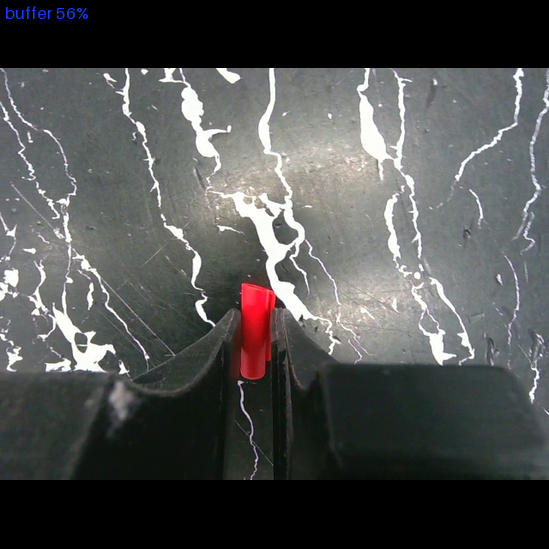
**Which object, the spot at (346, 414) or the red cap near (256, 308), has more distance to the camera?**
red cap near (256, 308)

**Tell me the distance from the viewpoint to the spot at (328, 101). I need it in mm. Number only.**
138

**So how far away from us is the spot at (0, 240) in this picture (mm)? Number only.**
146

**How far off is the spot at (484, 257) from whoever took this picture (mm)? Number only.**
149

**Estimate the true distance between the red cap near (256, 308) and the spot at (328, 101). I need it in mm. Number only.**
91

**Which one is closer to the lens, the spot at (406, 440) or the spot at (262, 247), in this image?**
spot at (406, 440)

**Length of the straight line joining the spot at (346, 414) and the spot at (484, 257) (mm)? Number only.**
147

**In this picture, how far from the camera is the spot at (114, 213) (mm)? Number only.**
145

